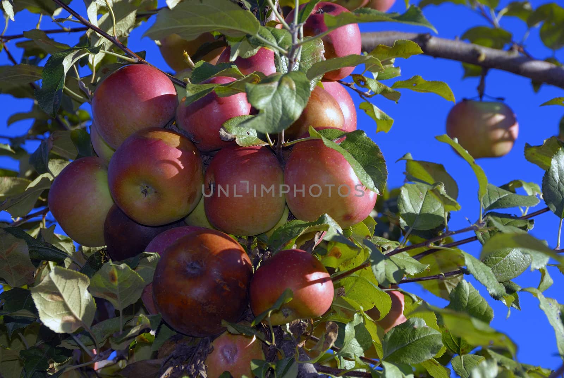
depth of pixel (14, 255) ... 28.3 inches
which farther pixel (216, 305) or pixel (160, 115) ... pixel (160, 115)
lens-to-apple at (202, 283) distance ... 23.8 inches
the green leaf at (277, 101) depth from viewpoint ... 21.2 inches
